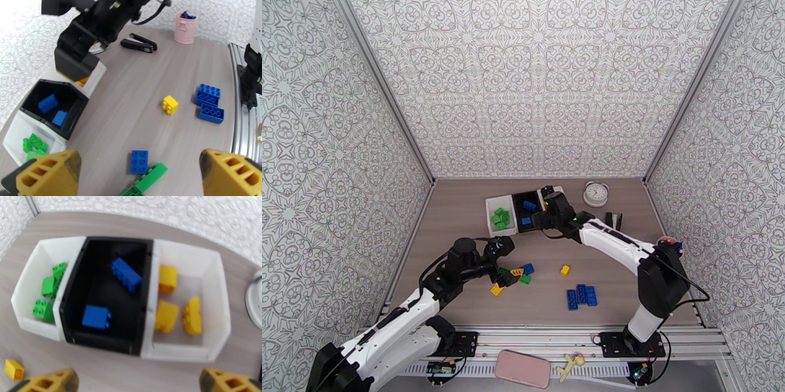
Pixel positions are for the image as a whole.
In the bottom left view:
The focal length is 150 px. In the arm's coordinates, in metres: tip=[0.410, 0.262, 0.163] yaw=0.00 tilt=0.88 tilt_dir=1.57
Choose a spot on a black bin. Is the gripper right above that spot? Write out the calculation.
Black bin: at (103, 342)
Spot straight below the gripper: (142, 371)
Error right in the picture ≈ -0.057 m
Error up in the picture ≈ 0.042 m
Picture right, in the arm's axes = (cos(yaw), sin(yaw)) = (cos(0.00), sin(0.00)) = (1.000, 0.000)
Picture up, in the arm's axes = (-sin(yaw), cos(yaw)) = (0.000, 1.000)
Move = error right × picture right + error up × picture up = -0.057 × (1.000, 0.000) + 0.042 × (0.000, 1.000) = (-0.057, 0.042) m
Goal = tip + move = (0.410, 0.262) + (-0.057, 0.042) = (0.353, 0.304) m
Length of the move = √((-0.057)² + 0.042²) = 0.071 m
Lined up (within 0.02 m)? 0.071 ≥ 0.02, so no
